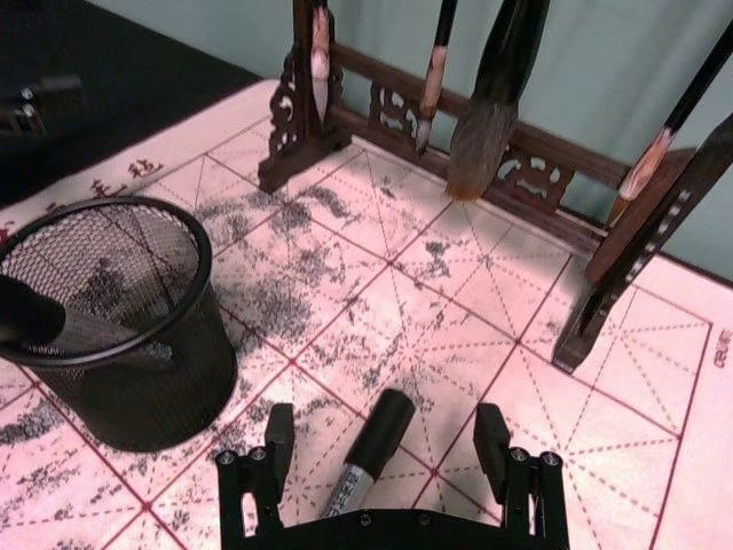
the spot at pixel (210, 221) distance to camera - 33.3 cm
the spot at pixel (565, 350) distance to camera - 26.2 cm
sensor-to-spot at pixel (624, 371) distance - 27.0 cm
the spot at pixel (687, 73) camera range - 27.8 cm
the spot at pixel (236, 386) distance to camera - 25.0 cm
